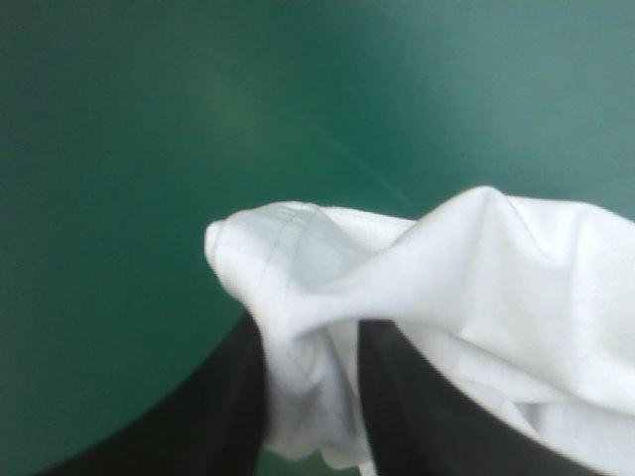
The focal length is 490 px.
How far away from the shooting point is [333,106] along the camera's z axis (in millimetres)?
201

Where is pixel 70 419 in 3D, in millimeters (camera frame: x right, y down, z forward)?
(-126, 108, 259)

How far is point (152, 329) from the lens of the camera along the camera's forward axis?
23.8cm

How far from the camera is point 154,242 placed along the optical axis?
0.778ft

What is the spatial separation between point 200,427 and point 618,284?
0.128 m

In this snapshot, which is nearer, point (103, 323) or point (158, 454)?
point (158, 454)

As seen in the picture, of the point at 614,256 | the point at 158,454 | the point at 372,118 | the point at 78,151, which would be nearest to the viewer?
the point at 158,454

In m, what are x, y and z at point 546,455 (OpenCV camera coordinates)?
(0.029, 0.031, 0.062)

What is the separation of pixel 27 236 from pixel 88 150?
0.064 m

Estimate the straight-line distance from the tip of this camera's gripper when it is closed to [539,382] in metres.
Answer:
0.076

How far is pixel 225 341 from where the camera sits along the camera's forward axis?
0.322ft

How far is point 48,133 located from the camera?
0.265m

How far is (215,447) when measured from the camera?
0.064 metres

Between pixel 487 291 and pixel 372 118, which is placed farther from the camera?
pixel 372 118

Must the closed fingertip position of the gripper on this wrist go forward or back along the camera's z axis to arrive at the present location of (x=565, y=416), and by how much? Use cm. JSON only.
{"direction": "forward", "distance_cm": 3.0}

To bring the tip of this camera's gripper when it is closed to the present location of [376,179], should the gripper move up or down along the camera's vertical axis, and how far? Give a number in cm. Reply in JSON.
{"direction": "up", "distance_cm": 4.5}

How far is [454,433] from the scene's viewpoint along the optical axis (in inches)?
2.68

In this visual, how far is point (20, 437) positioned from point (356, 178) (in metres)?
0.240

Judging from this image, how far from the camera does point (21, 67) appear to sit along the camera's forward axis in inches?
10.75

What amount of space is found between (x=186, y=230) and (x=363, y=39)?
11.6 cm

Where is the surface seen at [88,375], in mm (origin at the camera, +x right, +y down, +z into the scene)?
(-115, 83, 254)

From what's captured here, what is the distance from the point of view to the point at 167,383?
23.4 centimetres

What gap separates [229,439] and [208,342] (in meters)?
0.161

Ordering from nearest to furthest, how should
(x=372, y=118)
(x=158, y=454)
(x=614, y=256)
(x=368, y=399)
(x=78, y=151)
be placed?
(x=158, y=454), (x=368, y=399), (x=614, y=256), (x=372, y=118), (x=78, y=151)

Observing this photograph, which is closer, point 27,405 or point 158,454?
point 158,454

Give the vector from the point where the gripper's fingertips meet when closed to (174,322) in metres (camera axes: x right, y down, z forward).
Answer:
(-0.067, 0.020, 0.112)

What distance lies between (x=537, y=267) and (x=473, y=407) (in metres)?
0.082
